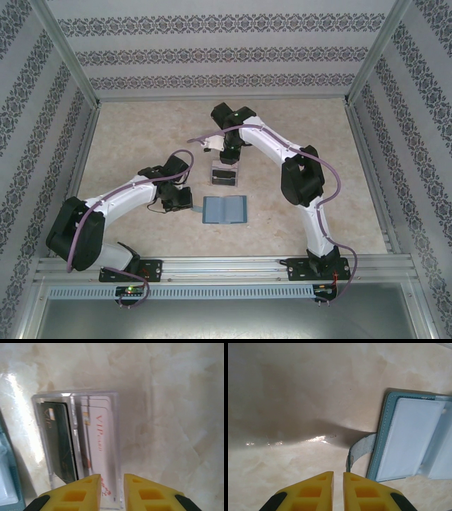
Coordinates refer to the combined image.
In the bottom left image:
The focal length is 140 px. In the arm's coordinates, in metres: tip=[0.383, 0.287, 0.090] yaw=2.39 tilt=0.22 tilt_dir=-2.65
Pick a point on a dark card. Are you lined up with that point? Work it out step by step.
Dark card: pixel (59, 444)
Where the gripper would land: (111, 466)
Offset right in the image ≈ -0.046 m
Offset up in the image ≈ 0.011 m
Image right, in the arm's axes = (cos(yaw), sin(yaw)) = (cos(2.39), sin(2.39)) = (-0.731, 0.683)
Image up, in the arm's axes = (-sin(yaw), cos(yaw)) = (-0.683, -0.731)
Move = offset right * image right + offset up * image up = -0.046 * (-0.731, 0.683) + 0.011 * (-0.683, -0.731) = (0.026, -0.039) m
Goal = tip + move = (0.383, 0.287) + (0.026, -0.039) = (0.409, 0.248) m
Distance to move = sqrt(0.026^2 + (-0.039)^2) = 0.047 m
Lined up (within 0.02 m)? 0.047 >= 0.02, so no
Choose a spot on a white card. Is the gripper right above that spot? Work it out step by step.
White card: pixel (101, 440)
Where the gripper would land: (111, 466)
Offset right in the image ≈ -0.007 m
Offset up in the image ≈ 0.021 m
Image right, in the arm's axes = (cos(yaw), sin(yaw)) = (cos(2.39), sin(2.39)) = (-0.731, 0.683)
Image up, in the arm's axes = (-sin(yaw), cos(yaw)) = (-0.683, -0.731)
Move = offset right * image right + offset up * image up = -0.007 * (-0.731, 0.683) + 0.021 * (-0.683, -0.731) = (-0.009, -0.020) m
Goal = tip + move = (0.383, 0.287) + (-0.009, -0.020) = (0.374, 0.267) m
Distance to move = sqrt((-0.009)^2 + (-0.020)^2) = 0.022 m
Lined up (within 0.02 m)? 0.022 >= 0.02, so no
